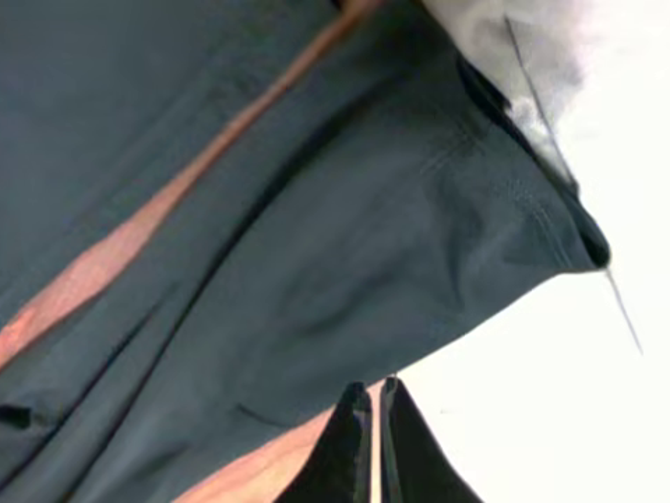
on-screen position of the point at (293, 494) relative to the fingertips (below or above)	below
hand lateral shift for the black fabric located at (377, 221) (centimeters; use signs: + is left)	-0.2
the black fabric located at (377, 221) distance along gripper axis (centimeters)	10.4
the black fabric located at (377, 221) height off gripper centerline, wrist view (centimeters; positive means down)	-0.4
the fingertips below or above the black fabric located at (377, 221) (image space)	below
